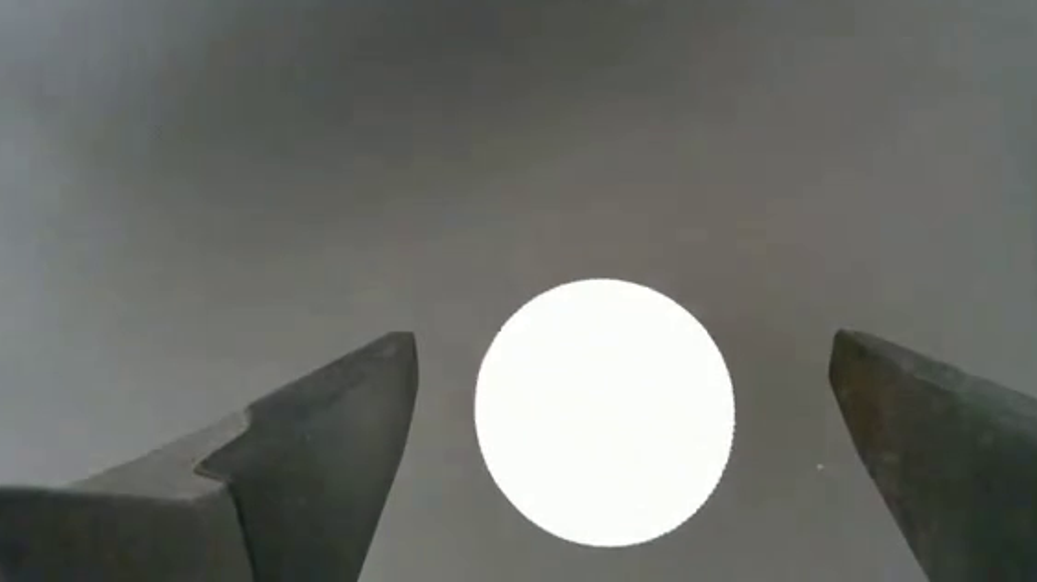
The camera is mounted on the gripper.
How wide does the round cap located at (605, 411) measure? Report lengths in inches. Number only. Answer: 1.8
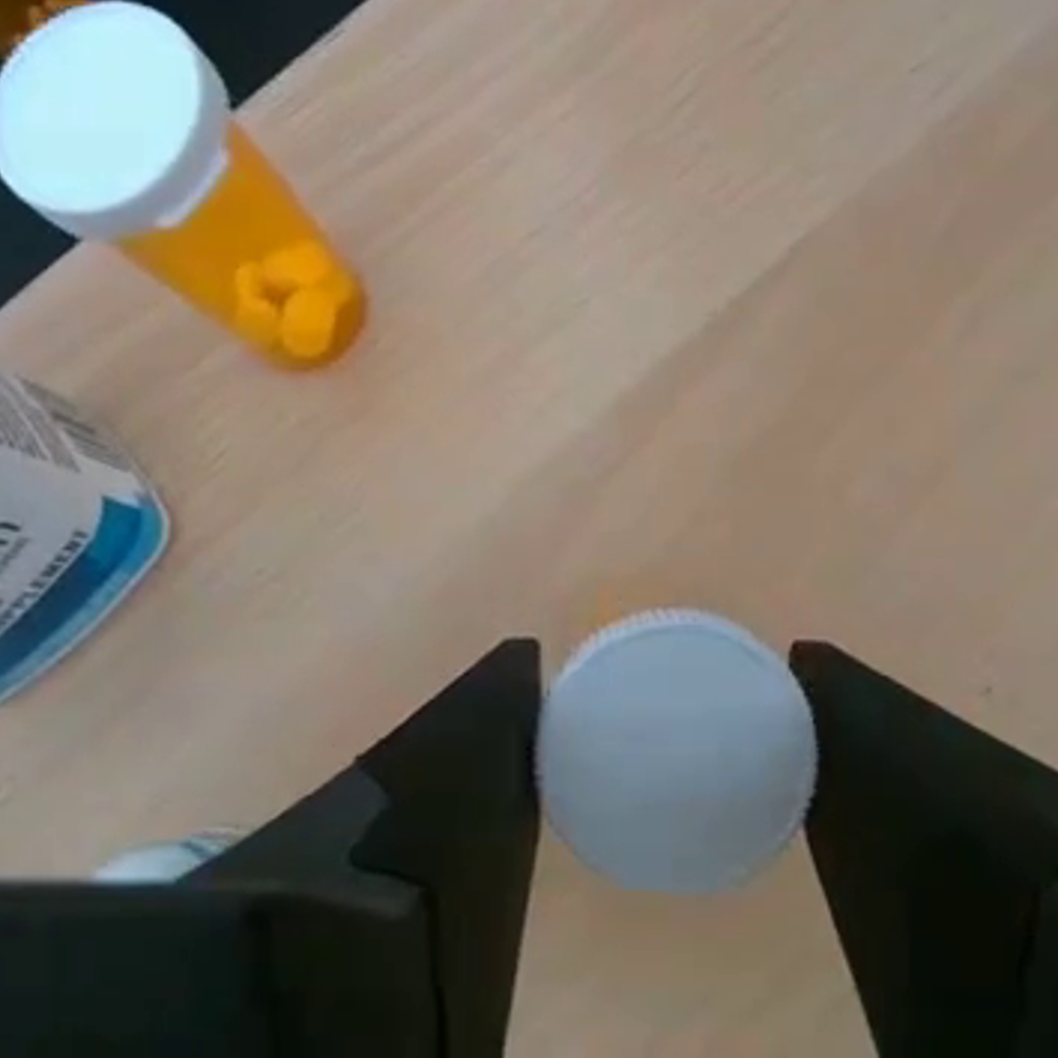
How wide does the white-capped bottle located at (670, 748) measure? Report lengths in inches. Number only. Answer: 1.0
